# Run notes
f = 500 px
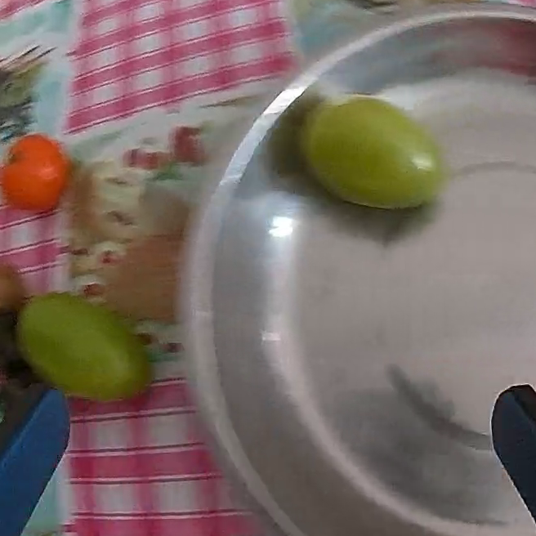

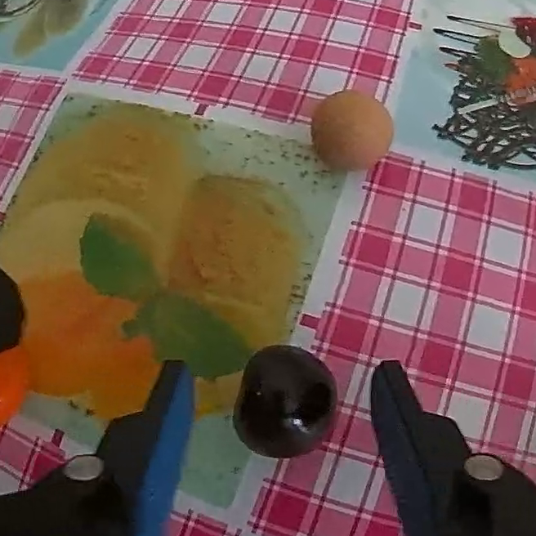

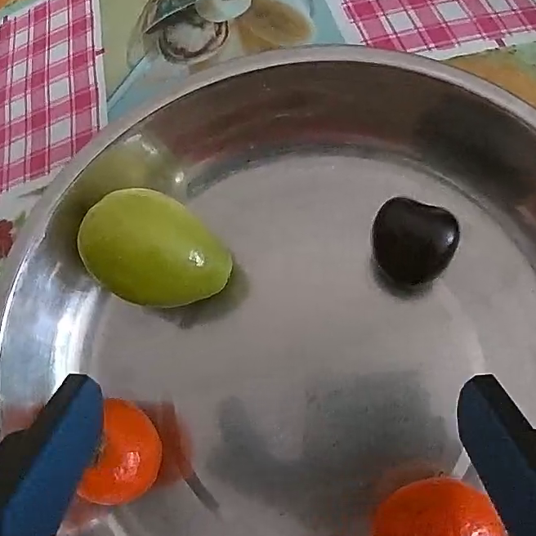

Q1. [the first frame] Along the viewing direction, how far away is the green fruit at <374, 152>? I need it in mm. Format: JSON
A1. {"estimate_mm": 173}

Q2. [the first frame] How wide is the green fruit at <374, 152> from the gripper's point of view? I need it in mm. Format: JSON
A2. {"estimate_mm": 54}

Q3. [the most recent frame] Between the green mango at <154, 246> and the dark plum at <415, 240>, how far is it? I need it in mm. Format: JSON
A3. {"estimate_mm": 85}

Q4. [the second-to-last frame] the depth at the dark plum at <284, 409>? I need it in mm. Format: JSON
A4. {"estimate_mm": 113}

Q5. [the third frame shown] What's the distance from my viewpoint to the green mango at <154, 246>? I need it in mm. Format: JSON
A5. {"estimate_mm": 161}

